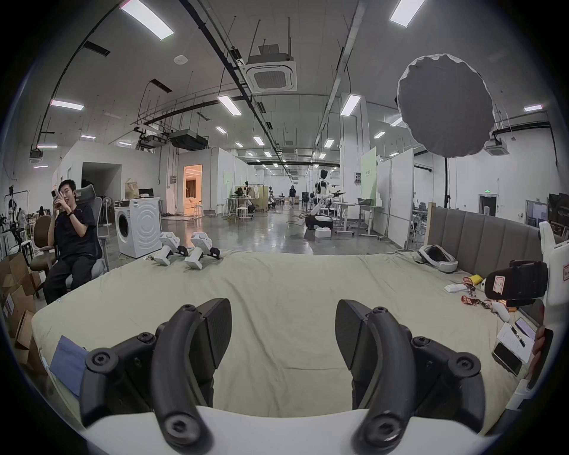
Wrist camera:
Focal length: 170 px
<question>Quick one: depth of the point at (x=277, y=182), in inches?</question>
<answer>The camera sees the point at (x=277, y=182) at a depth of 284.5 in.</answer>
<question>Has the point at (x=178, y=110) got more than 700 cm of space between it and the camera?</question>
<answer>nope</answer>
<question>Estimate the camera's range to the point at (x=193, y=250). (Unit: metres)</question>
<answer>In camera coordinates, the point at (x=193, y=250) has a depth of 0.797 m.</answer>
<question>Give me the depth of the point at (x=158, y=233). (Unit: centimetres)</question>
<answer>The range from the camera to the point at (x=158, y=233) is 218.9 cm.</answer>
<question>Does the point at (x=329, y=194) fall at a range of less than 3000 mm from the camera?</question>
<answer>nope</answer>
